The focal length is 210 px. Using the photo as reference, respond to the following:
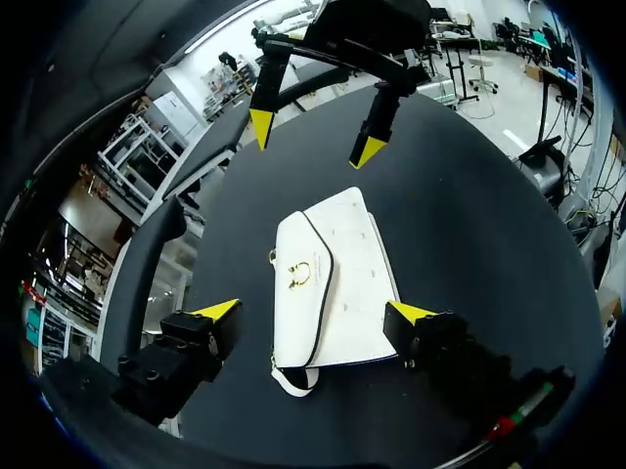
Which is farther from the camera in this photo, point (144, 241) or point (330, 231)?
point (144, 241)

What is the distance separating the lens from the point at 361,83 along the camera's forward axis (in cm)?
280.5

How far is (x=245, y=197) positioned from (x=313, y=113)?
40.2 cm

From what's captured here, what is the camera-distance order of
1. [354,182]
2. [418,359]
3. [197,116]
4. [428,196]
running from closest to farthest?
[418,359]
[428,196]
[354,182]
[197,116]

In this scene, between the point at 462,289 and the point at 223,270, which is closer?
the point at 462,289

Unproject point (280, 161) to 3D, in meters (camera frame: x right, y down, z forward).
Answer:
(-0.087, -0.191, 0.531)

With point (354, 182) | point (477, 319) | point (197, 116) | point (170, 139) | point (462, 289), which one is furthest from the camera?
point (197, 116)

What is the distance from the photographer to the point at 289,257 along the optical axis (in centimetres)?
24.6

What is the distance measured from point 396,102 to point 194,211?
134.7 centimetres

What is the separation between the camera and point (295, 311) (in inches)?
7.91

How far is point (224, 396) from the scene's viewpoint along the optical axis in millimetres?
226

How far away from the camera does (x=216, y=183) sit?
2766 mm

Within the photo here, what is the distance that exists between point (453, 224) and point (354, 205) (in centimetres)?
13.7

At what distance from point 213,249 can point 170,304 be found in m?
1.651

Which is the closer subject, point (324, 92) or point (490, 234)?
point (490, 234)

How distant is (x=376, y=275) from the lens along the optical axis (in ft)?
0.602

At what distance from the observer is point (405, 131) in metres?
0.372

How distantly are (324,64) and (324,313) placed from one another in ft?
6.197

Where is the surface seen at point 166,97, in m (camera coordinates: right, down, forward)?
(-3.634, -3.372, 3.342)

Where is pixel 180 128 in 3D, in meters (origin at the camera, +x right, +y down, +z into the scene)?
(-3.175, -2.499, 3.765)

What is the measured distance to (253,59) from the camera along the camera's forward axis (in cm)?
348.9

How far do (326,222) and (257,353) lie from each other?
0.208m

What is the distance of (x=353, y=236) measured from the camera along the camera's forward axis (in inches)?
8.72
